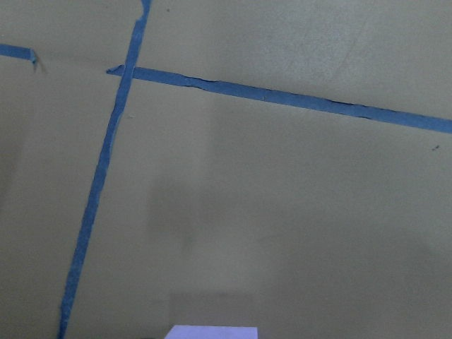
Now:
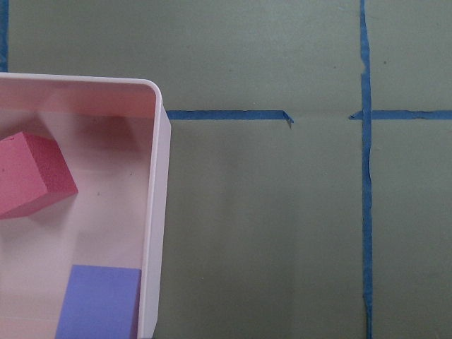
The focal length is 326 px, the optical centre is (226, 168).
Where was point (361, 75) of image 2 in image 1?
[136, 21]
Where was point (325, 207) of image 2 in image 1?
[45, 177]
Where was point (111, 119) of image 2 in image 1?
out of view
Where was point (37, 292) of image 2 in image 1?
out of view
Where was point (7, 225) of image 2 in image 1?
out of view
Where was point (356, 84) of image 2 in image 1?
[126, 31]
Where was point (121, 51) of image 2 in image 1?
out of view
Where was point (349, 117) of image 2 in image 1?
[107, 71]
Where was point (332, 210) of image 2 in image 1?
[54, 183]
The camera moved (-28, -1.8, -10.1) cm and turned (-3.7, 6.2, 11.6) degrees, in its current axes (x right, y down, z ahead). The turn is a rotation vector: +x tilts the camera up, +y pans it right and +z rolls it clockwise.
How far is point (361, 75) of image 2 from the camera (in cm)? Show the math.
Same point in image 1: (136, 21)
Lens distortion: small
Corrected for the turn = (136, 21) rotated by (3.7, -6.2, -11.6) degrees = (61, 15)
Disparity in x = 61 - 361 = -300 px
Pixels from centre = 61 - 226 = -165 px
Depth = (focal length * move right - pixels from centre * move ahead) / disparity = (326 * (-28) - (-165) * (-10.1)) / (-300) = (-9128 - 1666.5) / (-300) = -10794.5 / (-300) = 36.0 cm
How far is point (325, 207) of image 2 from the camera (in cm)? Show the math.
Same point in image 1: (45, 177)
Lens distortion: small
Corrected for the turn = (45, 177) rotated by (3.7, -6.2, -11.6) degrees = (1, 198)
Disparity in x = 1 - 325 = -324 px
Pixels from centre = 1 - 226 = -225 px
Depth = (focal length * move right - pixels from centre * move ahead) / disparity = (326 * (-28) - (-225) * (-10.1)) / (-324) = (-9128 - 2272.5) / (-324) = -11400.5 / (-324) = 35.2 cm
